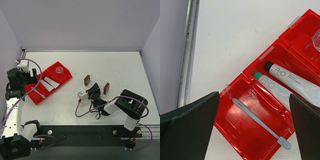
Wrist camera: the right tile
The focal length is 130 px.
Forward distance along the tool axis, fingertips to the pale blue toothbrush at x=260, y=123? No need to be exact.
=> Approx. 4 cm.
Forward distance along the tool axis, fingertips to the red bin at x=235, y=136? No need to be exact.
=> Approx. 1 cm.
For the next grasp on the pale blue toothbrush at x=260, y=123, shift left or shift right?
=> The answer is right.
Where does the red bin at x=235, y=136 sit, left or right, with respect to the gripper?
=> Confirmed: left.
